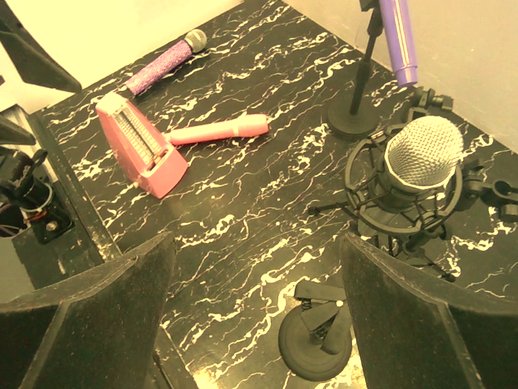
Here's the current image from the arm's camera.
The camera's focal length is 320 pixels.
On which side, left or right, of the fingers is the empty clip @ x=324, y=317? Right.
